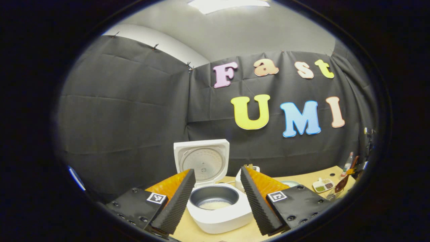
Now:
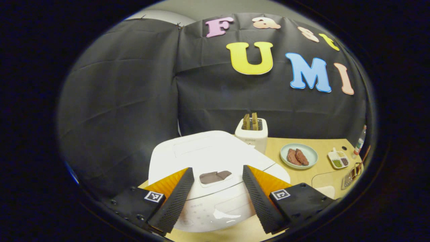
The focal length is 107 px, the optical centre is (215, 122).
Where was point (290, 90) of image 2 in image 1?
[283, 139]
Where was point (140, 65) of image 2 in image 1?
[158, 112]
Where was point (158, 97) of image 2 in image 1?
[171, 143]
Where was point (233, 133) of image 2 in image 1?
[235, 176]
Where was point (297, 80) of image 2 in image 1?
[289, 129]
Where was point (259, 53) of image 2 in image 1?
[258, 108]
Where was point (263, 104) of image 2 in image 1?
[260, 153]
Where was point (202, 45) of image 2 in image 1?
[210, 96]
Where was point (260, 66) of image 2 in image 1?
[258, 121]
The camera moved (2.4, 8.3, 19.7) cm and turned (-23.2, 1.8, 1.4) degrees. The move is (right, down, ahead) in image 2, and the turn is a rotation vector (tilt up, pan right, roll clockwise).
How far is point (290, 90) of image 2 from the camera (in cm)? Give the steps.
Match in image 1: (283, 139)
Lens distortion: too large to triangulate
Estimated depth ≈ 56.9 cm
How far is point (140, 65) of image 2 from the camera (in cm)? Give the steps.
Match in image 1: (158, 112)
Lens distortion: too large to triangulate
Estimated depth ≈ 59.2 cm
